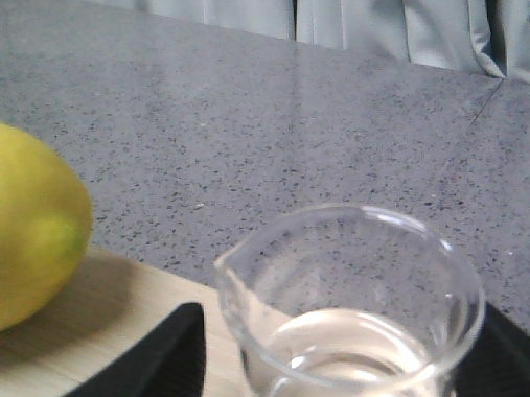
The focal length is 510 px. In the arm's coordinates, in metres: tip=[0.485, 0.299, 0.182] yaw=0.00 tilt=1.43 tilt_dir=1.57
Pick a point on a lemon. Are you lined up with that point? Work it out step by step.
Lemon: pixel (45, 202)
Going straight down, the gripper lands at: (341, 335)
Offset right in the image ≈ -0.078 m
Offset up in the image ≈ 0.032 m
Image right, in the arm's axes = (cos(yaw), sin(yaw)) = (cos(0.00), sin(0.00)) = (1.000, 0.000)
Image up, in the arm's axes = (-sin(yaw), cos(yaw)) = (0.000, 1.000)
Move = offset right * image right + offset up * image up = -0.078 * (1.000, 0.000) + 0.032 * (0.000, 1.000) = (-0.078, 0.032) m
Goal = tip + move = (0.485, 0.299) + (-0.078, 0.032) = (0.407, 0.331) m
Distance to move = sqrt((-0.078)^2 + 0.032^2) = 0.084 m
Lined up (within 0.02 m)? 0.084 >= 0.02, so no
